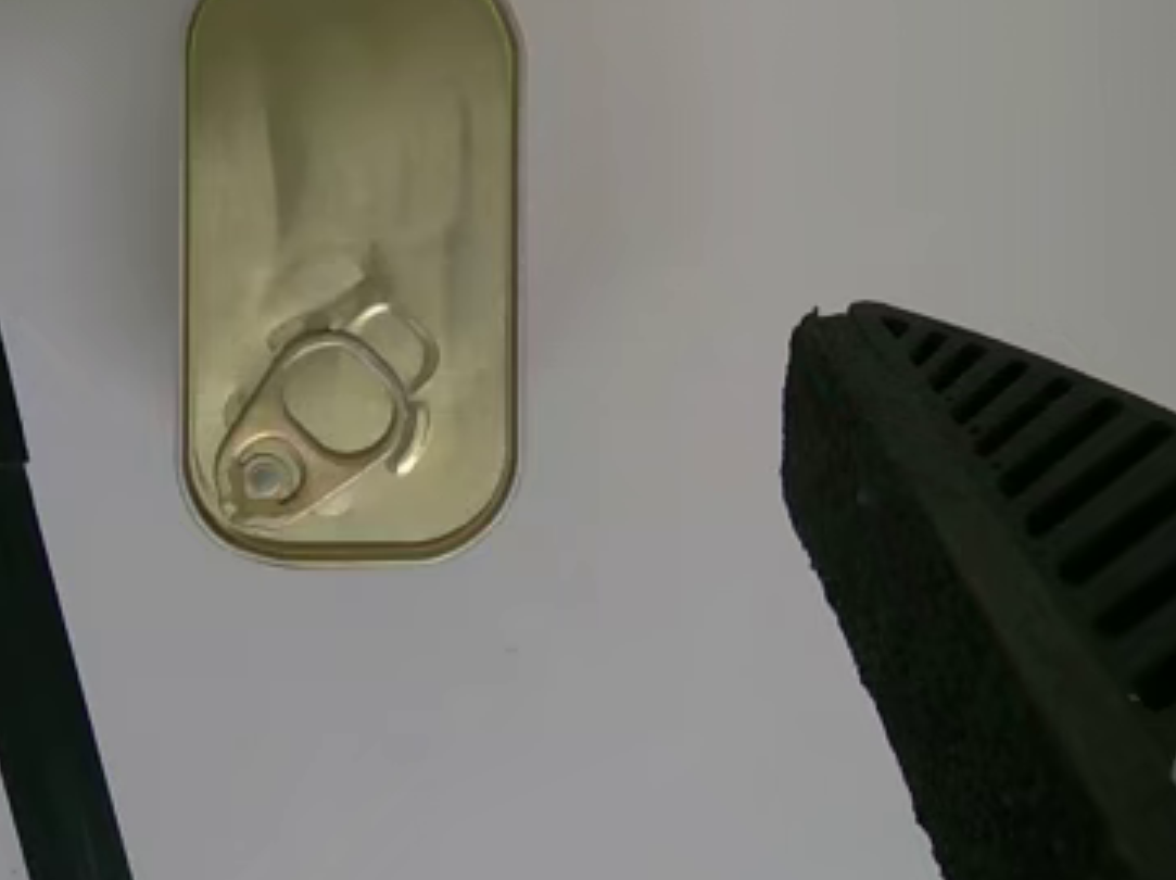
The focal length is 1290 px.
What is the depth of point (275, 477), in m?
0.209
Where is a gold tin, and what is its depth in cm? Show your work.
Location: (350, 396)
Edges: (187, 257), (513, 257)
Apparent size = 513 - 187 = 326 px
Actual size ~ 5.3 cm
Distance = focal length * actual size / apparent size = 1290 * 5.3 / 326 = 21.0 cm
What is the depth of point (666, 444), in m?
0.266
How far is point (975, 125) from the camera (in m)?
0.279
